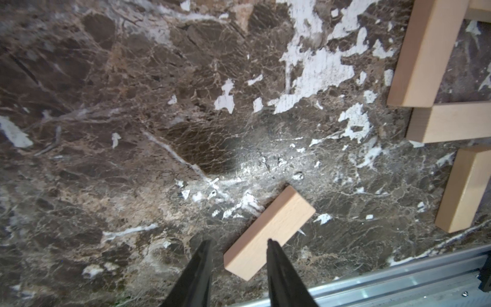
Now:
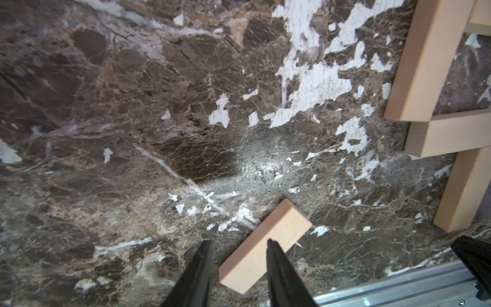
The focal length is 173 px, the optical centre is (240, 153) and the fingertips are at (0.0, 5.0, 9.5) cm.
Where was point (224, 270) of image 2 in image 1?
[229, 257]
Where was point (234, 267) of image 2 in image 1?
[238, 254]
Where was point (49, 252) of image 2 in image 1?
[58, 236]
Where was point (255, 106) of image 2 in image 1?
[260, 92]
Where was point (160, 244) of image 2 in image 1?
[166, 230]
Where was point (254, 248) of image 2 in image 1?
[257, 236]
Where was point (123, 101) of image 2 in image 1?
[131, 85]
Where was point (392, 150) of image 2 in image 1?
[394, 138]
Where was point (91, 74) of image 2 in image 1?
[101, 58]
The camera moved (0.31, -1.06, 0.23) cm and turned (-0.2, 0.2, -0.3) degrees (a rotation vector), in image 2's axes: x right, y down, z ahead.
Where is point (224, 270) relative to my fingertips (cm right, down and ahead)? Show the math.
Match in image 1: (229, 257)
Lens distortion: small, but non-square pixels can throw off triangulation
Estimated depth ≈ 15.4 cm
Right of the camera ≈ -1.5 cm
Down from the camera ≈ 9.8 cm
Offset = (right, down, depth) - fingertips = (-1.5, 9.8, 15.4) - (0.0, 5.0, 9.5) = (-1.5, 4.8, 5.9) cm
Between the fingers? no
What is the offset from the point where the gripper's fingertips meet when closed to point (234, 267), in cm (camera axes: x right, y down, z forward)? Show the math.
Match in image 1: (238, 254)
Lens distortion: small
Corrected for the turn = (238, 254) rotated by (0.2, -0.2, 0.3) degrees = (237, 253)
Parallax in y = 253 - 267 = -14 px
Pixels from centre = 253 - 153 = 100 px
Depth = (focal length × move down - pixels from centre × move ahead) / parallax = (173 × (-1.06) - 100 × 0.23) / (-14) = (-183.38 - 23) / (-14) = -206.38 / (-14) = 14.7 cm
Right of the camera ≈ -0.6 cm
Down from the camera ≈ 9.1 cm
Offset = (right, down, depth) - fingertips = (-0.6, 9.1, 14.7) - (0.0, 5.0, 9.5) = (-0.6, 4.1, 5.2) cm
Between the fingers? no
